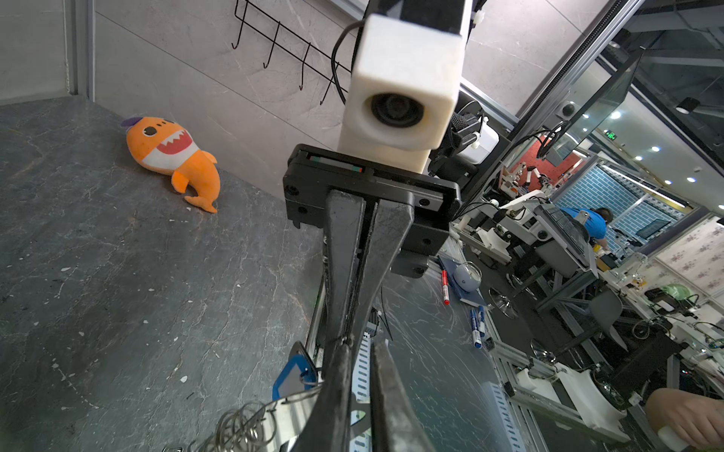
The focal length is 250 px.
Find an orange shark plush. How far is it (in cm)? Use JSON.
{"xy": [164, 149], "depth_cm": 52.5}
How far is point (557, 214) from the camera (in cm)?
63.2
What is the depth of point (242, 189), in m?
0.67
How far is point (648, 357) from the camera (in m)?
0.61
